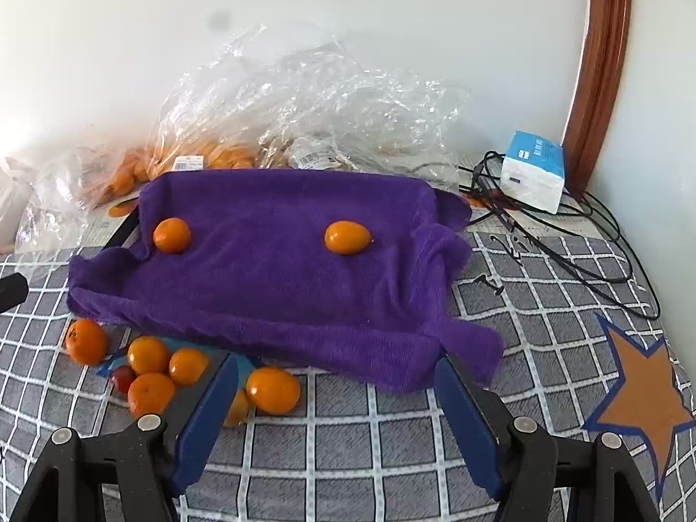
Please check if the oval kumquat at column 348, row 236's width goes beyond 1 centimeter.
Yes.
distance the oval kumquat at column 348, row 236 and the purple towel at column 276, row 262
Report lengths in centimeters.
About 7.2 centimeters.
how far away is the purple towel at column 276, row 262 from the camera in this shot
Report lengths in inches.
About 11.9 inches.
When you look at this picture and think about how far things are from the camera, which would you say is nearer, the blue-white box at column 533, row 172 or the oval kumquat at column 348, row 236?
The oval kumquat.
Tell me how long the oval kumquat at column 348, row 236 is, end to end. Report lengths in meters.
About 0.044 meters.
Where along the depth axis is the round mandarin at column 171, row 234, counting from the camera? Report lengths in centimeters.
About 29.9 centimeters.
